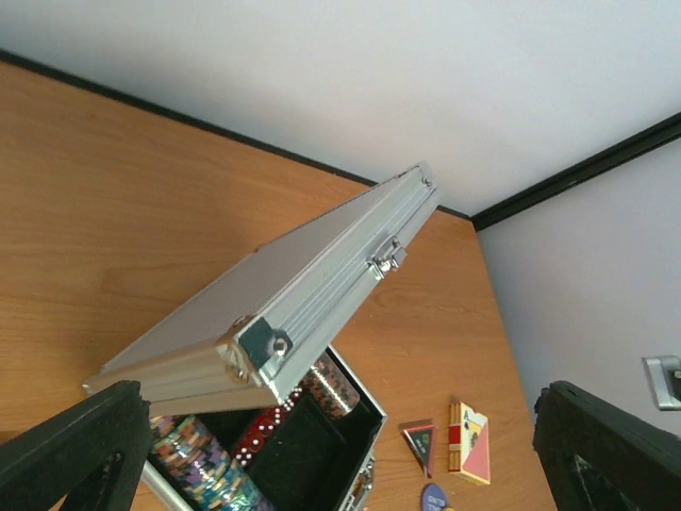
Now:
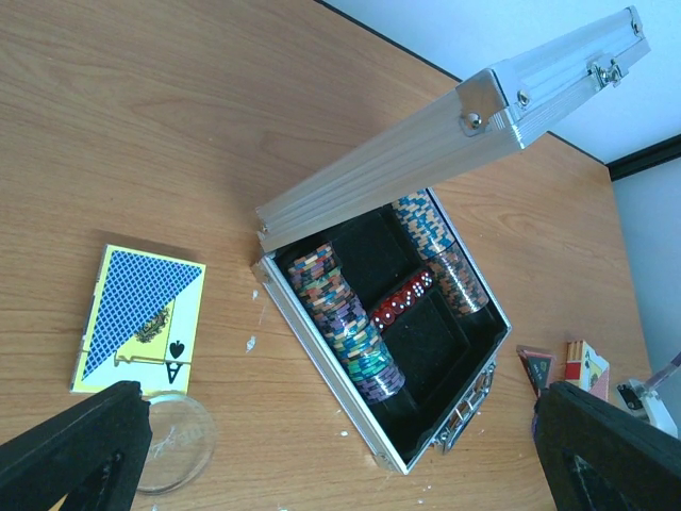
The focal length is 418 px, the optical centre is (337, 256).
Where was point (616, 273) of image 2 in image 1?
[488, 322]
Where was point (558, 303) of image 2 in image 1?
[436, 369]
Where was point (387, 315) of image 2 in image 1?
[255, 442]
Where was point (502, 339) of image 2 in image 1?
[378, 431]
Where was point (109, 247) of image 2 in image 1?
out of view
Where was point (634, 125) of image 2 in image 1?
[485, 187]
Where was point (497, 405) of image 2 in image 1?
[383, 493]
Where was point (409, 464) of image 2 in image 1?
out of view
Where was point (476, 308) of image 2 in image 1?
[348, 409]
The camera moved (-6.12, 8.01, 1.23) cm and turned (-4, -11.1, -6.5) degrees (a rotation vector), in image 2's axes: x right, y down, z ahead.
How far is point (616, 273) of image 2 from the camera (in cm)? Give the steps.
Same point in image 1: (488, 322)
Lens distortion: small
Without the rotation = (488, 322) rotated by (4, 11.1, 6.5) degrees = (577, 320)
Shift in y = 320 - 273 = 47 px
Pixels from centre = 320 - 256 = 64 px
Depth = (focal length * move down - pixels from centre * move ahead) / shift = (418 * 8.01 - 64 * 1.23) / 47 = (3348.18 - 78.72) / 47 = 3269.46 / 47 = 69.6 cm
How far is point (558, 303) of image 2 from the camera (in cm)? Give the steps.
Same point in image 1: (436, 369)
Lens distortion: small
Without the rotation = (436, 369) rotated by (4, 11.1, 6.5) degrees = (511, 360)
Shift in y = 360 - 303 = 57 px
Pixels from centre = 360 - 256 = 104 px
Depth = (focal length * move down - pixels from centre * move ahead) / shift = (418 * 8.01 - 104 * 1.23) / 57 = (3348.18 - 127.92) / 57 = 3220.26 / 57 = 56.5 cm
